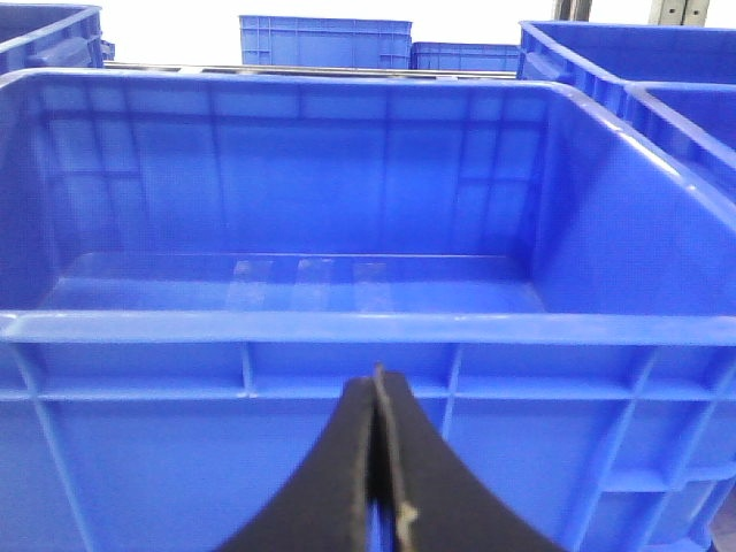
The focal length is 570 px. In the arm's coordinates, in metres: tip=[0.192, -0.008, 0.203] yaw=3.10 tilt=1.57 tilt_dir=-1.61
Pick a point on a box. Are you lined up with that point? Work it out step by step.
Box: at (288, 327)
Spot straight below the gripper: (377, 484)
Gap right in the picture ≈ -0.027 m
Gap up in the picture ≈ 0.059 m
Picture right, in the arm's axes = (cos(yaw), sin(yaw)) = (cos(3.10), sin(3.10)) = (-0.999, 0.042)
Picture up, in the arm's axes = (-sin(yaw), cos(yaw)) = (-0.042, -0.999)
Move = gap right × picture right + gap up × picture up = -0.027 × (-0.999, 0.042) + 0.059 × (-0.042, -0.999) = (0.024, -0.060) m
Target = tip + move = (0.192, -0.008) + (0.024, -0.060) = (0.216, -0.068) m
Distance to move = √(0.024² + (-0.060)²) = 0.065 m
Lined up (within 0.02 m)? 0.065 ≥ 0.02, so no
